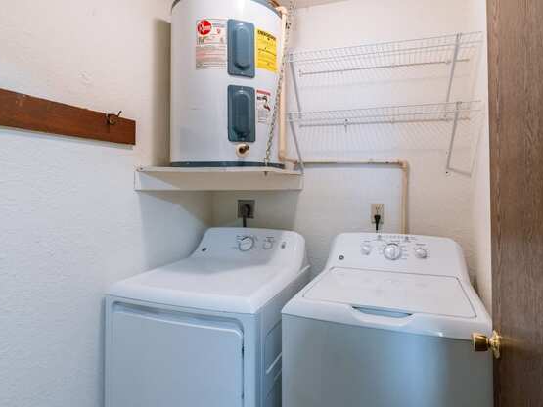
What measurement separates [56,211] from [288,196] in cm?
125

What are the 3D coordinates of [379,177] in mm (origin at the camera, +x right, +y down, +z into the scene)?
(581, -141, 1896)

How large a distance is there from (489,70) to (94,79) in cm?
129

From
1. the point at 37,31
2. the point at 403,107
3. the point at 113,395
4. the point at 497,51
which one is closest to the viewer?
the point at 497,51

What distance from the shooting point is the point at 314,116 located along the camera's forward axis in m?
2.01

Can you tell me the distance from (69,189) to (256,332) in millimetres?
819

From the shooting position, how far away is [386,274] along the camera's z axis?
58.5 inches

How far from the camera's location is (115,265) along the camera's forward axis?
1.40m

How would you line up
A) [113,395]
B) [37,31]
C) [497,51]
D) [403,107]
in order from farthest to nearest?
[403,107] > [113,395] > [37,31] > [497,51]

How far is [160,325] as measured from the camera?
123 cm

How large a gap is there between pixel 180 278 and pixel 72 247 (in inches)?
16.8

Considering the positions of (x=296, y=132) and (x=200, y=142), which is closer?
(x=200, y=142)

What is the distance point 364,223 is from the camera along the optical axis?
75.6 inches

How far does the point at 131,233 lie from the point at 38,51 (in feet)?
2.47

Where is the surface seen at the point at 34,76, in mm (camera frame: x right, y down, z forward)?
(-762, -407, 1074)

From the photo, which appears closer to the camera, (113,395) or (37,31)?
(37,31)

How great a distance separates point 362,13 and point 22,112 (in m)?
1.72

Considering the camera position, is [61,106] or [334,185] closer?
[61,106]

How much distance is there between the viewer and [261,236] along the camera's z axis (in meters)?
1.84

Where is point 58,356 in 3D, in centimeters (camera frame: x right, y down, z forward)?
(-74, 53, 116)

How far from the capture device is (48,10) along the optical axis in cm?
111

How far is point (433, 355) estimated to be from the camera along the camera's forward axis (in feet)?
3.20

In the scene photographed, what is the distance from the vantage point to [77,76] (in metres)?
1.22
